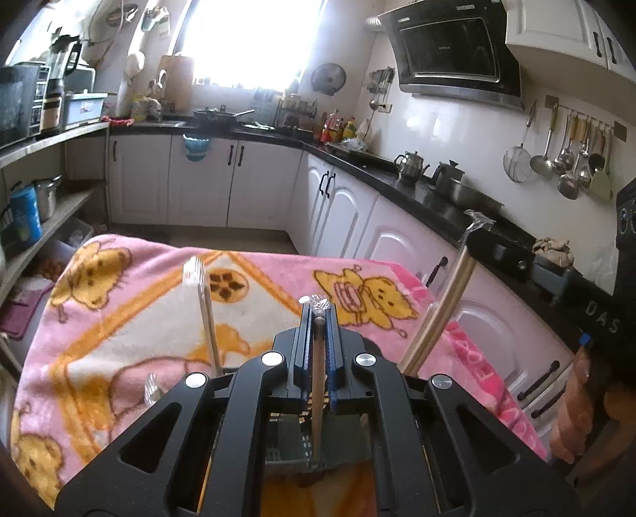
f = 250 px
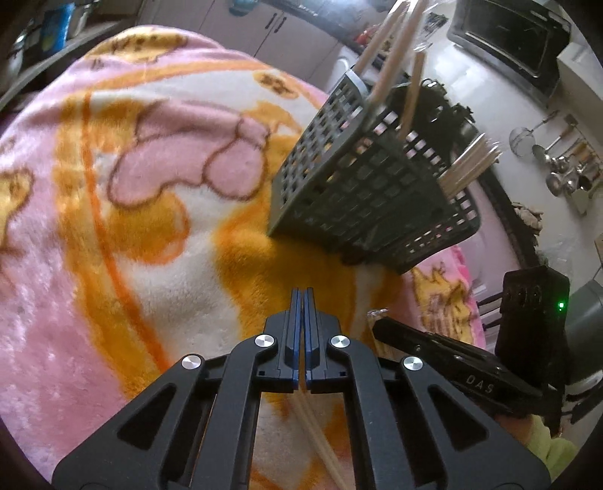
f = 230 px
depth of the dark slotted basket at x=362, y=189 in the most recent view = 15cm.
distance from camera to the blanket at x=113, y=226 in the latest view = 11cm.
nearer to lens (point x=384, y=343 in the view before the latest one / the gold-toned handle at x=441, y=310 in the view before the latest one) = The gold-toned handle at x=441, y=310 in the view before the latest one.
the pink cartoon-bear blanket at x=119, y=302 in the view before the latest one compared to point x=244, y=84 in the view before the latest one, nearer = The pink cartoon-bear blanket at x=119, y=302 in the view before the latest one.
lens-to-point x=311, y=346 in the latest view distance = 8cm.
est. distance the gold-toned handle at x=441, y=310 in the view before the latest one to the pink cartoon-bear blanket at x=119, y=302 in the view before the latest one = 42cm.
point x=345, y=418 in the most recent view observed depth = 13cm.
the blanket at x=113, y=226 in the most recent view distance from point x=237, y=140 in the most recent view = 15cm.
